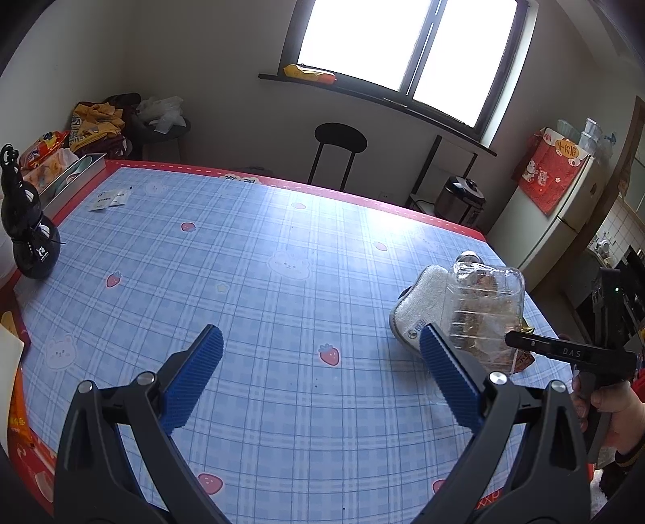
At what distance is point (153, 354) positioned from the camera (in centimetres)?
21.9

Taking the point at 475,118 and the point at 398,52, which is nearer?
the point at 398,52

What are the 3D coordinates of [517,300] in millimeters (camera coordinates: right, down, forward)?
(242, 53, 238)

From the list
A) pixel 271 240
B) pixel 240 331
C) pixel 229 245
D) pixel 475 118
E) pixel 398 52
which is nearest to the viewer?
pixel 240 331

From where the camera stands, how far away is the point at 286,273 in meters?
0.363

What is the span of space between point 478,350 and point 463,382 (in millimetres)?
221

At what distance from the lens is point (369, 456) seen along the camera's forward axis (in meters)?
0.199

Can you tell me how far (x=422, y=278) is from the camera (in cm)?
34.8

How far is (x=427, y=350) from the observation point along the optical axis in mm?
101

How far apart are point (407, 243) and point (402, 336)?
0.870ft

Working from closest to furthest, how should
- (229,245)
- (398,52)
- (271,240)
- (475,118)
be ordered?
(229,245), (271,240), (398,52), (475,118)

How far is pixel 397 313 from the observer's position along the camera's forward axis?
30.6 centimetres

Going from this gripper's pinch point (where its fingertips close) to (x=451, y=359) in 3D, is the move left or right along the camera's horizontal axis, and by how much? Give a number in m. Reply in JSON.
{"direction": "right", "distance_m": 0.050}

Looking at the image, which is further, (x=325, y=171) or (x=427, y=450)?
(x=325, y=171)

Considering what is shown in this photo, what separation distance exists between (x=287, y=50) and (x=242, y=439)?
4.631 feet

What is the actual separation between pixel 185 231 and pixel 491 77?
6.480 ft

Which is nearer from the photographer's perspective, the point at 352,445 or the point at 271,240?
the point at 352,445

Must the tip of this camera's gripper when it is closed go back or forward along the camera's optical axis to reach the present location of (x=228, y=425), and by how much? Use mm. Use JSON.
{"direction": "forward", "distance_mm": 63}

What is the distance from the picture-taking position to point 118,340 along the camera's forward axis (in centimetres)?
21.1

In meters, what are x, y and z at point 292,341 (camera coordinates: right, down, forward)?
(-0.037, 0.099, 0.286)

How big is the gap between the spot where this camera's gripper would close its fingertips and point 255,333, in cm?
17.8

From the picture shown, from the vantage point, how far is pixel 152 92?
81.0 cm

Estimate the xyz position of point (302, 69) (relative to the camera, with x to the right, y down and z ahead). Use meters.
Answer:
(-0.099, -0.888, 0.919)

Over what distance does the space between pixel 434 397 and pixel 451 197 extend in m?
1.211

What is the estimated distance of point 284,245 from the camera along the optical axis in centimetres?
40.3

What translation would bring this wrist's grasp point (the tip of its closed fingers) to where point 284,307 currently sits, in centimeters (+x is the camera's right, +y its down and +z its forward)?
(-5.0, 2.9, 18.9)

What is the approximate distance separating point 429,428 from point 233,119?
4.373 feet
